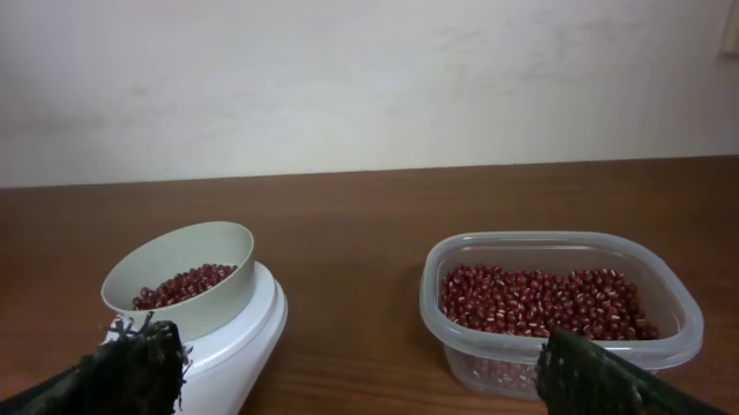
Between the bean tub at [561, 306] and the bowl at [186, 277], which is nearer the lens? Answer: the bean tub
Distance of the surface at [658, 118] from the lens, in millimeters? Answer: 529mm
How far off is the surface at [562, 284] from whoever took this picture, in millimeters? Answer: 284mm
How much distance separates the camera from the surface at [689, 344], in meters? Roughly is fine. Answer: 0.20m
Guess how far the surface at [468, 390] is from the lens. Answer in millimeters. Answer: 269mm
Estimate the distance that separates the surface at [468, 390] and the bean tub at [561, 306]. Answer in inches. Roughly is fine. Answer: 4in
